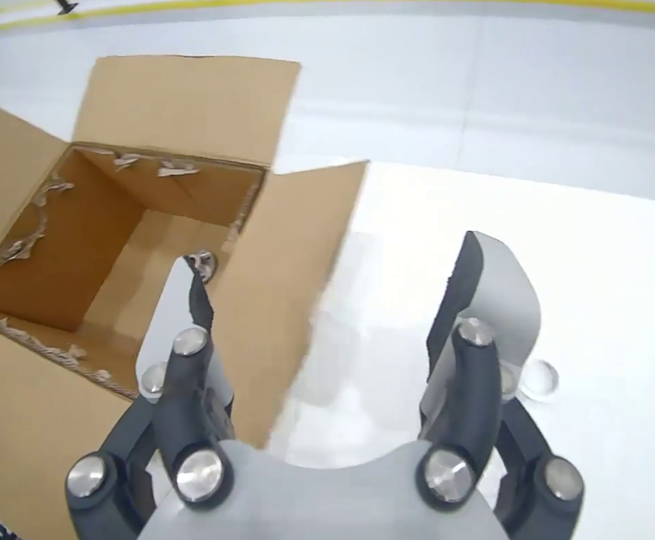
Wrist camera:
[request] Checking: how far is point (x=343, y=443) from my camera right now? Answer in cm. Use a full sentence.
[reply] The estimated depth of point (x=343, y=443) from the camera is 37.9 centimeters.
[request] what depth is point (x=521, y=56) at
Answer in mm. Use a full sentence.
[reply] From where the picture was taken, point (x=521, y=56) is about 1277 millimeters away.
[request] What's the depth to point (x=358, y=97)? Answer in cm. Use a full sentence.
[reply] Looking through the camera, point (x=358, y=97) is about 138.3 centimeters away.
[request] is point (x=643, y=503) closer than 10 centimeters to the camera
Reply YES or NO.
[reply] NO
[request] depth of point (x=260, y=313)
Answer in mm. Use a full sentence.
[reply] The z-distance from the camera to point (x=260, y=313) is 272 millimeters.
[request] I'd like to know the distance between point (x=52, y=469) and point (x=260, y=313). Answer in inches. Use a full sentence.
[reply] The 3D distance between point (x=52, y=469) and point (x=260, y=313) comes to 7.7 inches.
